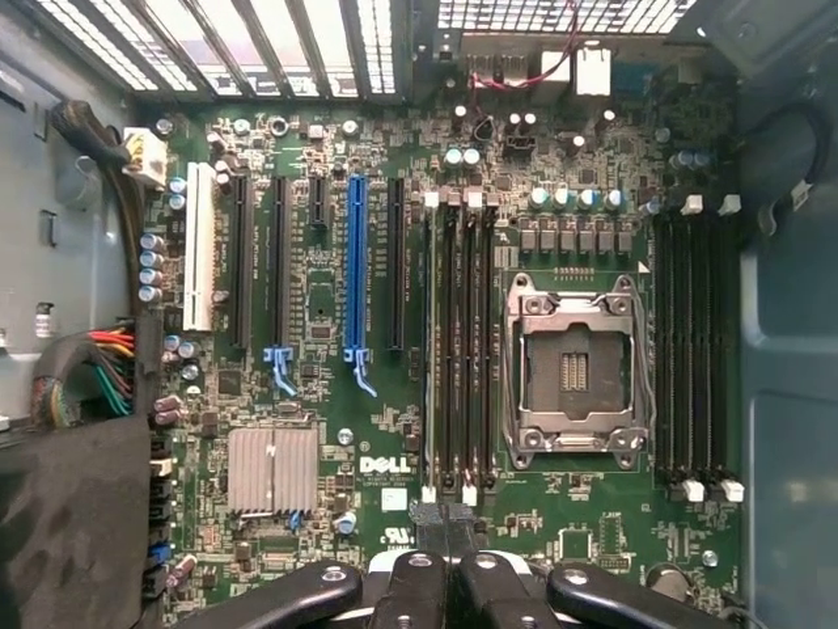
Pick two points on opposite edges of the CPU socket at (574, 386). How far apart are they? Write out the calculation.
True span ≈ 8.4 cm
Opposite edges: (574, 292), (574, 452)
Apparent span = 452 - 292 = 160 px
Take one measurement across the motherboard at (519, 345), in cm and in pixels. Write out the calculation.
True span ≈ 30.5 cm
Opposite edges: (162, 354), (736, 341)
Apparent span = √((736 - 162)² + (354 - 341)²) = 574 px
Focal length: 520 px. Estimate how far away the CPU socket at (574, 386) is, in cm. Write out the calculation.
Distance from the camera = focal length × true span / apparent span = 520 × 8.4 / 160 = 27.3 cm
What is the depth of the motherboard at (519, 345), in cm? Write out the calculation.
Distance from the camera = focal length × true span / apparent span = 520 × 30.5 / 574 = 27.6 cm
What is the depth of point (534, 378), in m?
0.27
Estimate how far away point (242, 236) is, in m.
0.27
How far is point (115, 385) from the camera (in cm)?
24.2
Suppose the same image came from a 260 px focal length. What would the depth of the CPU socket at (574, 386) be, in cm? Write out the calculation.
Distance from the camera = focal length × true span / apparent span = 260 × 8.4 / 160 = 13.7 cm
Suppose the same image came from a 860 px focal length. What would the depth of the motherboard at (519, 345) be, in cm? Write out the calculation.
Distance from the camera = focal length × true span / apparent span = 860 × 30.5 / 574 = 45.7 cm
